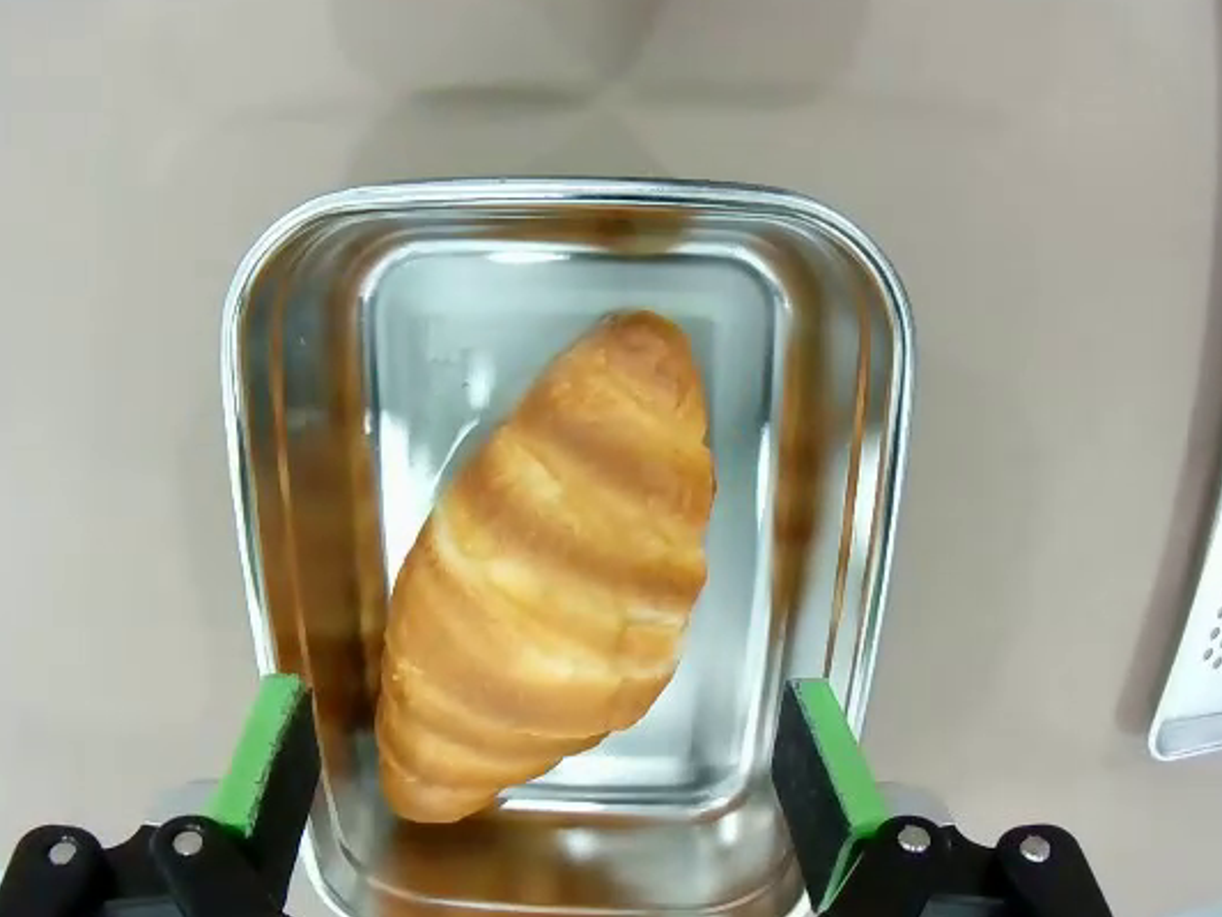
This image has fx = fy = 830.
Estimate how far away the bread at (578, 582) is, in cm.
17.9
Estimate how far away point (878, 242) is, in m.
0.186
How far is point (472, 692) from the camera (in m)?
0.175
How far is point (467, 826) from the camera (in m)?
0.214
